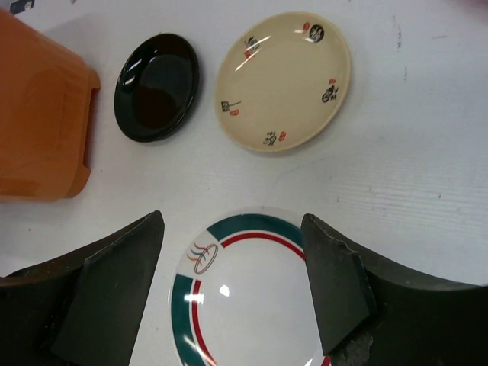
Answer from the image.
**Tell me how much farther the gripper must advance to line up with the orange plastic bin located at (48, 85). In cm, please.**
27.8 cm.

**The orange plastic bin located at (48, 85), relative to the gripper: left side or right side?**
Left.

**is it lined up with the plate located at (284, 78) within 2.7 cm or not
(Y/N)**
N.

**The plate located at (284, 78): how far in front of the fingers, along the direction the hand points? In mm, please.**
211 mm.

